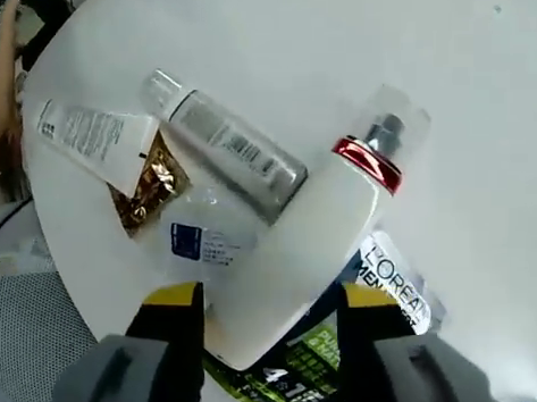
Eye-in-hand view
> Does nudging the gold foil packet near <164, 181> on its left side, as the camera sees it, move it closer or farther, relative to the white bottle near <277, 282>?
Closer.
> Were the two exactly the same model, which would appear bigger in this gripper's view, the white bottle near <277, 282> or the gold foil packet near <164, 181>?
The white bottle.
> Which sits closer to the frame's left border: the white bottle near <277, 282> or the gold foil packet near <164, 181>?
The gold foil packet.
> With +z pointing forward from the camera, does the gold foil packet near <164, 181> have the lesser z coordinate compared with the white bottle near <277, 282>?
No.
